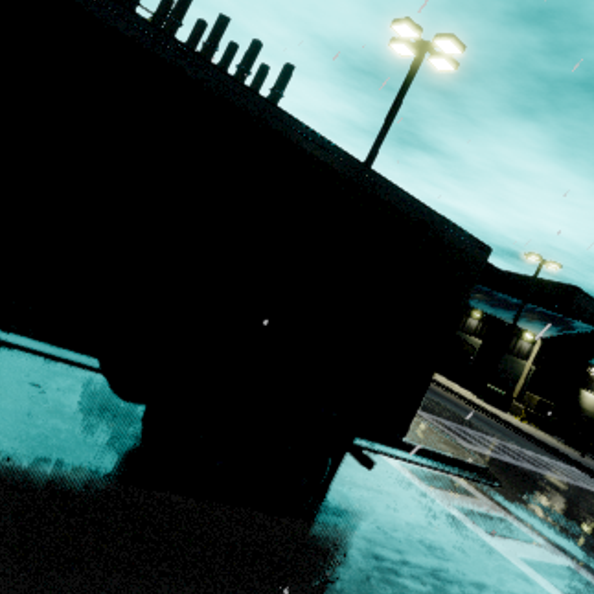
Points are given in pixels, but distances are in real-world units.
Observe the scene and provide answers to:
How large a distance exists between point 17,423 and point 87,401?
1.46 metres

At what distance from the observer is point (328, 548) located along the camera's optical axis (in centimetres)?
712

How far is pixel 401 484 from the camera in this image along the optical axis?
1135cm

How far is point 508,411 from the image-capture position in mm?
38923

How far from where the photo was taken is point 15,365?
7.34 metres

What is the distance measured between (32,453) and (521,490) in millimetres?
14512

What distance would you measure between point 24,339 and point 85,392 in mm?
1326

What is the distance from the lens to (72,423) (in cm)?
665

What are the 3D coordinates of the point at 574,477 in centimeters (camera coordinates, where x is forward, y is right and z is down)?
(2616, 1100, 707)

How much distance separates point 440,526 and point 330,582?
423 centimetres

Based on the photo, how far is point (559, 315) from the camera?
4740cm

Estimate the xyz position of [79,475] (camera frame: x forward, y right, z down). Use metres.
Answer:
(5.72, -2.08, 1.66)

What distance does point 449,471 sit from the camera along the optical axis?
1425 centimetres

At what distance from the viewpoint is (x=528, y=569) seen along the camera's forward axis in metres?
10.4

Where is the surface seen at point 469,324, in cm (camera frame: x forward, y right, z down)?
(5297, 1453, 216)

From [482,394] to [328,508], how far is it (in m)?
32.7

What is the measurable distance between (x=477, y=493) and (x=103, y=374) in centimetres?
909

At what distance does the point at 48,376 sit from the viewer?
24.8ft
